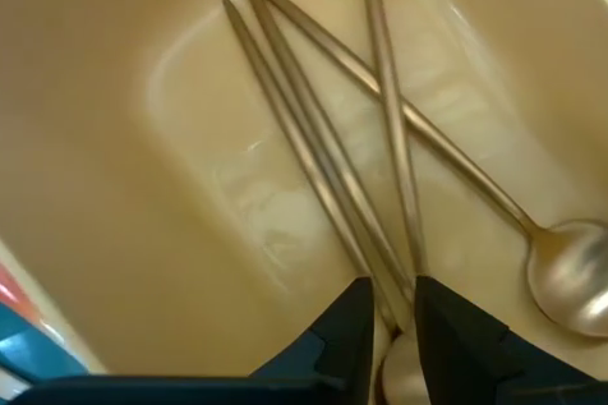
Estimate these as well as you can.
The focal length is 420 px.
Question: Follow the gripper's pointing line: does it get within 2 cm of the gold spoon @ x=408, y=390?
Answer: nope

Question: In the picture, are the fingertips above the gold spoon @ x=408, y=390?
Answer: yep

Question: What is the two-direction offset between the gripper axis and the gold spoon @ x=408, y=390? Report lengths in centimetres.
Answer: 0.8 to the right, 4.3 down

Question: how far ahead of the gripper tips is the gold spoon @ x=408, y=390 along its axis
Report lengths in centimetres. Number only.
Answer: 1.2

